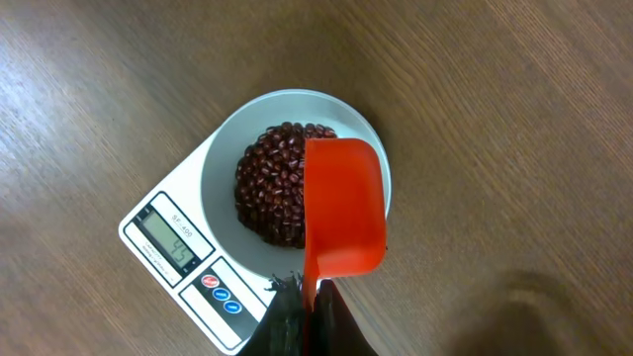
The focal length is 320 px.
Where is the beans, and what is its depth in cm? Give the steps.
Position in the image: (267, 193)
Edge pixels: (261, 237), (294, 123)
Span in pixels = sqrt((294 - 261)^2 + (237 - 123)^2) = 119 px
Actual span: about 8.8 cm
Distance = focal length * actual span / span in pixels = 320 * 8.8 / 119 = 23.7 cm
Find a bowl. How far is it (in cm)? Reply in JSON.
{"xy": [220, 157], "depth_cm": 21.5}
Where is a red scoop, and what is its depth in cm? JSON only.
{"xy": [340, 214], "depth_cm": 9.6}
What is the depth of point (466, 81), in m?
0.279
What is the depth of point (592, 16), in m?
0.275
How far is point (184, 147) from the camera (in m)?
0.288
